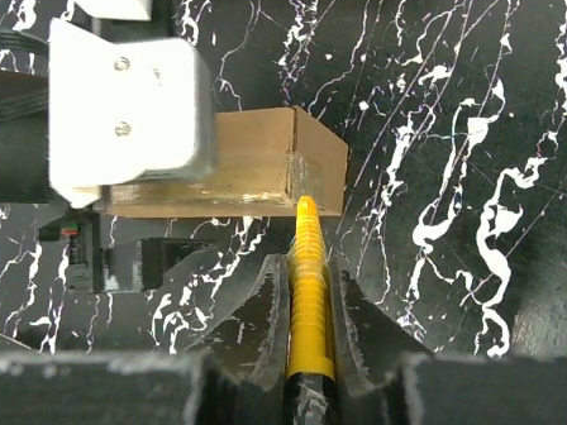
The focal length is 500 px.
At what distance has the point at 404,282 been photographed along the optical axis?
32.1 centimetres

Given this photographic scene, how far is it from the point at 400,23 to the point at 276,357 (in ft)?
1.05

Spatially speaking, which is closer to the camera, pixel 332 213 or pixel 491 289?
pixel 491 289

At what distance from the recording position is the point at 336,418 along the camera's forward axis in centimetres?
8.9

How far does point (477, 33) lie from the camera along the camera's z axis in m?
0.32

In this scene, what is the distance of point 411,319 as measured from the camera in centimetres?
31.6

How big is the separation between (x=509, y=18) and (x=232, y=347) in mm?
321

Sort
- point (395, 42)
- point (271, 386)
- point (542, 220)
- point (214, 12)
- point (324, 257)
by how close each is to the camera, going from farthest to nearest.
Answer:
point (214, 12) > point (395, 42) > point (542, 220) > point (324, 257) > point (271, 386)

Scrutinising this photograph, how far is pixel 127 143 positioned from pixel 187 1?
32.3cm

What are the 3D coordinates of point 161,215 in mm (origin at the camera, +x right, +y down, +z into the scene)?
(-96, 3, 401)

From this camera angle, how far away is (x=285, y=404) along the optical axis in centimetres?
9.1

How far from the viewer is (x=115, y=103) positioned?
0.14 m

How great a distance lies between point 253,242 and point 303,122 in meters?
0.12

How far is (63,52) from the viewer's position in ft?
0.48

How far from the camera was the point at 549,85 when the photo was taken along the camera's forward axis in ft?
0.99

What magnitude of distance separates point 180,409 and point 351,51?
35.4 centimetres

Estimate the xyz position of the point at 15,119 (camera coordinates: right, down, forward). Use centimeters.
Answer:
(-10.4, -3.6, 20.0)

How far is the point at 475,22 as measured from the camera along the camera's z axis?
326 mm

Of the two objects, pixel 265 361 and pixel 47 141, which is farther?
pixel 47 141

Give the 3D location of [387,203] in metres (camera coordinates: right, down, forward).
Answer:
(0.071, -0.006, 0.333)

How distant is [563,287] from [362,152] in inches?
6.08

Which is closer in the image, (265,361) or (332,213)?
(265,361)

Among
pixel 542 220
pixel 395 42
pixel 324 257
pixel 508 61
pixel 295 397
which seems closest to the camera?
pixel 295 397
